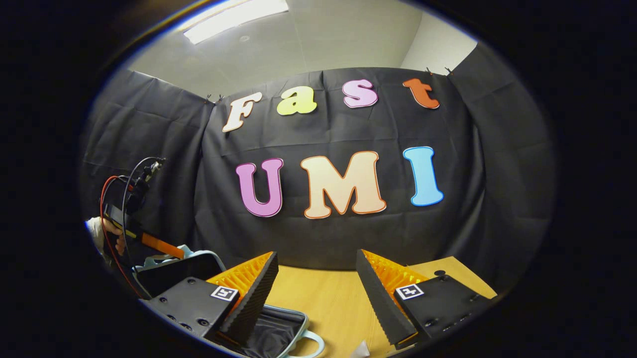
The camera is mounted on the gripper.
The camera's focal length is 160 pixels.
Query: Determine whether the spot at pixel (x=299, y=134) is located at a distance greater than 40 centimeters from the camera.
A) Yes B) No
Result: A
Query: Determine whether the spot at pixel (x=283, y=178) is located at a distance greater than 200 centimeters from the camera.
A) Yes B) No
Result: B
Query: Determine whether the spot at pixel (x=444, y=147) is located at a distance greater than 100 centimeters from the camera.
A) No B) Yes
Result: A
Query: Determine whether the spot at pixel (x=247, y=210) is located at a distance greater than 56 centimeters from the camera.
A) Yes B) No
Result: A
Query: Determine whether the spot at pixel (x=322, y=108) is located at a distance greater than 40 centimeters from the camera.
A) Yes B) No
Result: A
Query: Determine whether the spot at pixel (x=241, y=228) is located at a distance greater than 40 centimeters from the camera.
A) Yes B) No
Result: A
